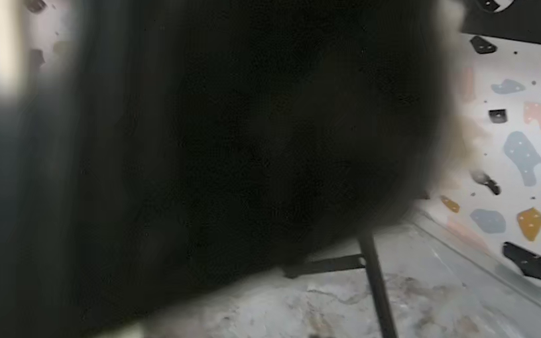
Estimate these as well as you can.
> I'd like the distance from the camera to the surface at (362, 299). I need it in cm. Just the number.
52.0
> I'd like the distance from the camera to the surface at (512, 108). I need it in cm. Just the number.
49.2
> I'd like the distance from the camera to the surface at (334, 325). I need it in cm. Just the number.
49.8
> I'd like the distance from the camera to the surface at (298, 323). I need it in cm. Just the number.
49.7
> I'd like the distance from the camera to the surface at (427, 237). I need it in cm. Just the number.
59.3
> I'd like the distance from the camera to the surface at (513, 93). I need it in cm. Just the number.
48.3
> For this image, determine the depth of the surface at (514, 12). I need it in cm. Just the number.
28.1
